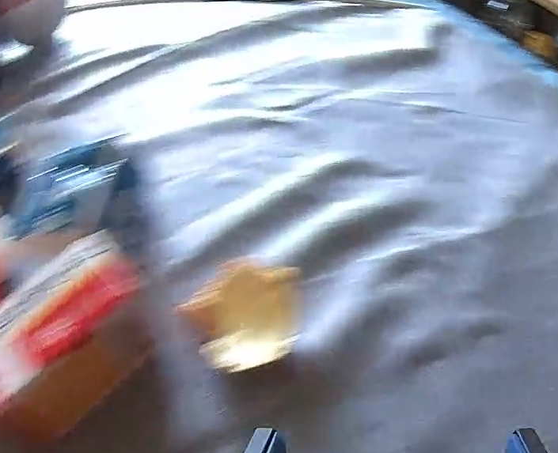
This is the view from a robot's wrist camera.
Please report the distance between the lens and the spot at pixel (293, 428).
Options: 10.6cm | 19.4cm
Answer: 19.4cm
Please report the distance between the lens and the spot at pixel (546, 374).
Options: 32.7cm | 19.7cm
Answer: 19.7cm
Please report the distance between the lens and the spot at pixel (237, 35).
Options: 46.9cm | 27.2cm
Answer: 46.9cm
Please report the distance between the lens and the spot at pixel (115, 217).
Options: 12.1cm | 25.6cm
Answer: 25.6cm
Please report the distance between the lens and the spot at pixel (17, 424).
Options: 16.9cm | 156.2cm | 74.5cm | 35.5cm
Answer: 16.9cm
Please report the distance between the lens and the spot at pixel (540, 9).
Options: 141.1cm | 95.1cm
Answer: 95.1cm
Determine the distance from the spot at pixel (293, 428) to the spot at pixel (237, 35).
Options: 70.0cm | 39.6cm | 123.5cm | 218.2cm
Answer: 39.6cm
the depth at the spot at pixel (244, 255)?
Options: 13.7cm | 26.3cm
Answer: 26.3cm
